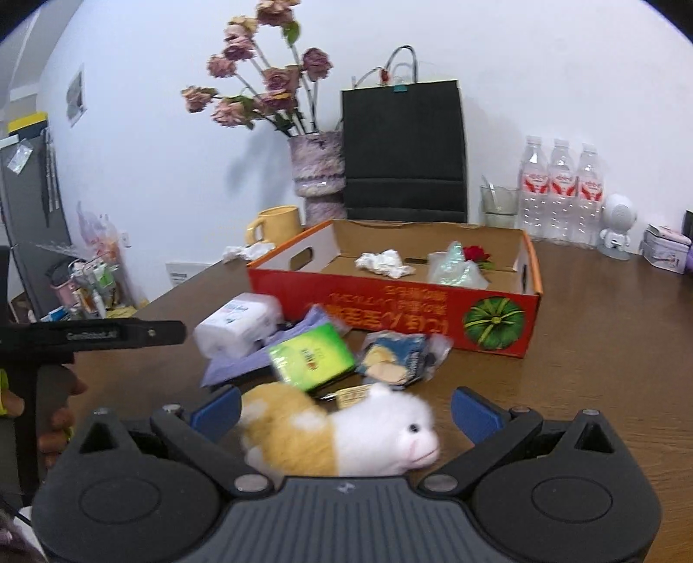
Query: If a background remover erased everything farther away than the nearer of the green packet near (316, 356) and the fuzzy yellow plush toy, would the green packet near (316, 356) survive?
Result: No
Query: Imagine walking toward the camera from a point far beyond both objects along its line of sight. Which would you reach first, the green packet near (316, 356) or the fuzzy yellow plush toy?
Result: The green packet
